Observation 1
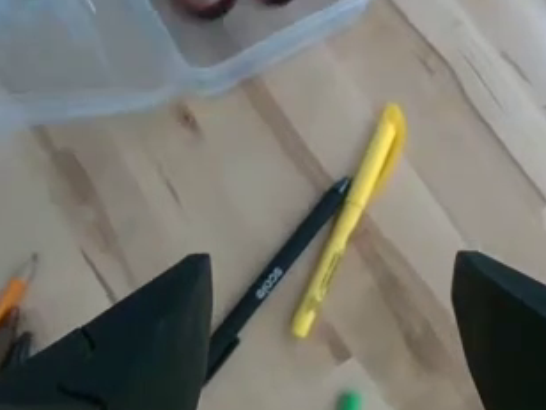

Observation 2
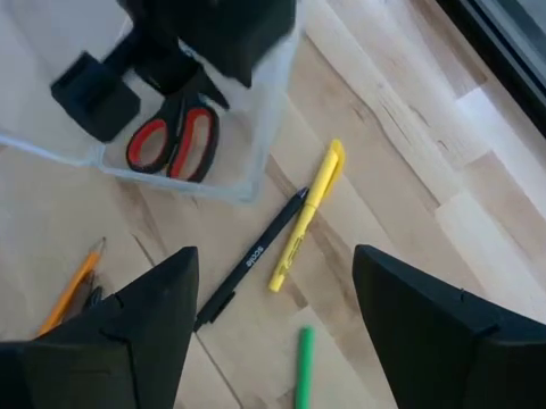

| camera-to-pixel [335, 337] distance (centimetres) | 30 |
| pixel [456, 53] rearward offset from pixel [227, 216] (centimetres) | 6 |
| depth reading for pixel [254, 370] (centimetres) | 28 |
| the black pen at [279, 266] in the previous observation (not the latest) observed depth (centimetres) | 30 |
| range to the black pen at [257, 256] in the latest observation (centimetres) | 29 |
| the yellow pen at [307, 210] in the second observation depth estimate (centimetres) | 31 |
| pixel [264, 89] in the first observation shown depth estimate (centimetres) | 33 |
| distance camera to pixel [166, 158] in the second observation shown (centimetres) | 30 |
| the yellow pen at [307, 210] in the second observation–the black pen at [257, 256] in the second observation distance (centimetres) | 6 |
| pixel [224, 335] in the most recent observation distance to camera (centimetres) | 29 |
